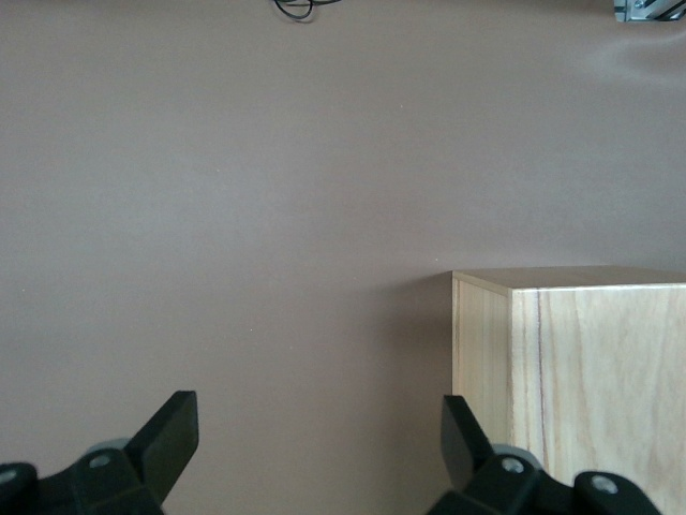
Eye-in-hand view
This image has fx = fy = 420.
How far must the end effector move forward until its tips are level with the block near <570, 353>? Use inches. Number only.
10.5

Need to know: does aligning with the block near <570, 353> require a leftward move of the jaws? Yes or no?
No.

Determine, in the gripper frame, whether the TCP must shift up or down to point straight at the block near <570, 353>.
down

